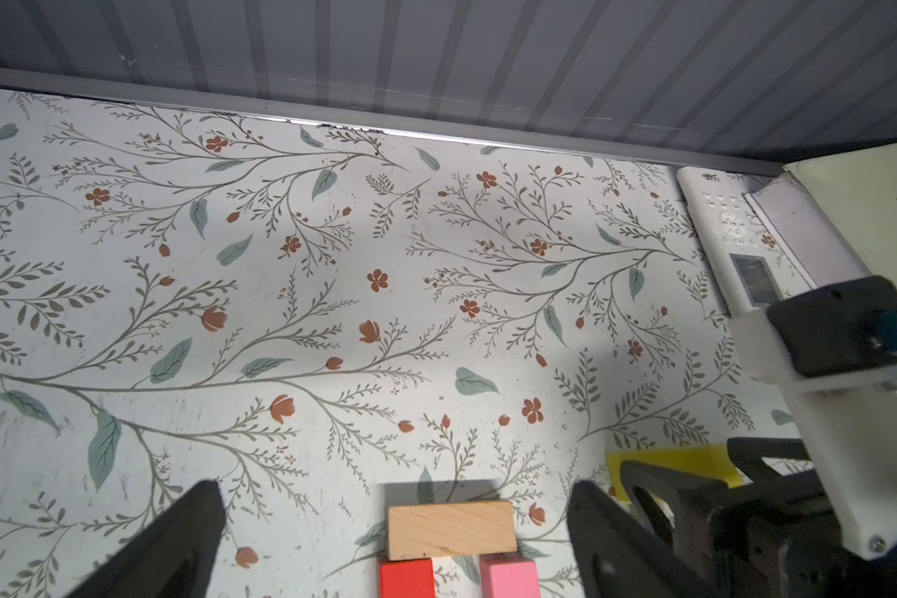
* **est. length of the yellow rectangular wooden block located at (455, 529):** 0.074 m
